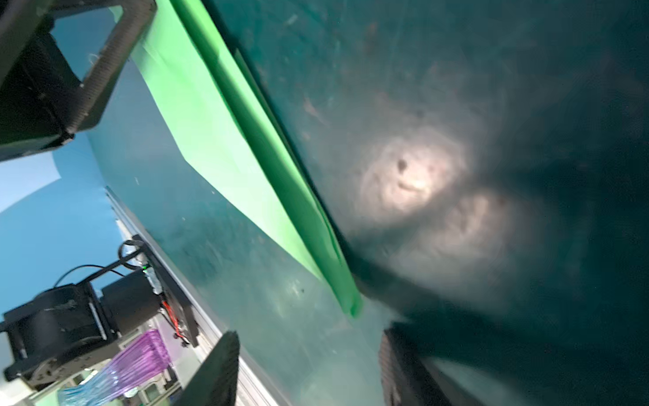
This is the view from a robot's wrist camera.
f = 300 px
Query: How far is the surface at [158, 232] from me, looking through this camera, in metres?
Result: 0.317 metres
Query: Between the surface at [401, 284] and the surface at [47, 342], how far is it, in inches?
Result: 14.8 inches
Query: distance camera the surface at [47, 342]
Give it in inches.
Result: 11.4 inches
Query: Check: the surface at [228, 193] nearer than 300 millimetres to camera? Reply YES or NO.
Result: YES
